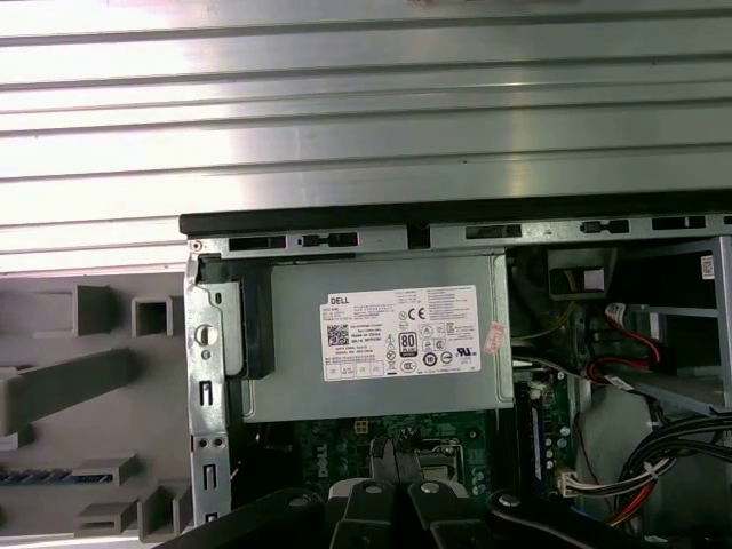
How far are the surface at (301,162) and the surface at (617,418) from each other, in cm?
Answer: 34
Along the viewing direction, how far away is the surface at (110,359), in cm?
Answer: 35
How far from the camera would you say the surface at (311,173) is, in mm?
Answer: 383
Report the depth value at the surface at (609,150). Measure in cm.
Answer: 39
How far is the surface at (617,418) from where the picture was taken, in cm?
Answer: 37
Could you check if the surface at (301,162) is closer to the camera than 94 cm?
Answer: Yes.
